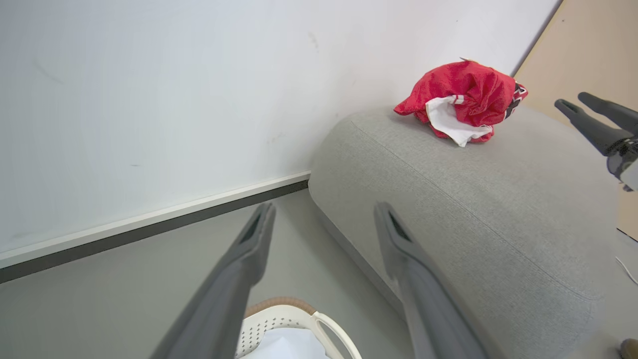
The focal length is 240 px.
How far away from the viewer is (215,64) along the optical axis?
0.420 m

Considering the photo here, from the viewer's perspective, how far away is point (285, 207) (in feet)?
2.393

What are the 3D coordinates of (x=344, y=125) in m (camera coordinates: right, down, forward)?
(0.055, -0.140, 0.524)

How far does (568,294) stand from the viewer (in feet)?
0.980

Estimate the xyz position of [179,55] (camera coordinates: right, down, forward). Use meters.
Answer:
(-0.222, -0.215, 0.379)

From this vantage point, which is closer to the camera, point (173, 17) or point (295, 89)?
point (173, 17)

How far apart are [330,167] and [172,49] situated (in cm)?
35.0

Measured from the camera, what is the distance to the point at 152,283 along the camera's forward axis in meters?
0.482

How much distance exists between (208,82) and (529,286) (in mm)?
592

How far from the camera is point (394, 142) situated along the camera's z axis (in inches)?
18.10

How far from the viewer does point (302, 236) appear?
66.5cm

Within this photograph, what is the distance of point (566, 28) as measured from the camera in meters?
0.985

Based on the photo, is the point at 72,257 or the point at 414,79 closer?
the point at 72,257

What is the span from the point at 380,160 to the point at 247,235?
399mm

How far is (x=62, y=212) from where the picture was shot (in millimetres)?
415

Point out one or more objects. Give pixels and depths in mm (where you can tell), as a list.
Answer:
- seat (473,199): 375 mm
- basket (294,319): 389 mm
- tan panel (593,45)
- clothing (463,100): 429 mm

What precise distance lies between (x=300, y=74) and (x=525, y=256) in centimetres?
52.0

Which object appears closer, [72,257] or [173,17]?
[173,17]
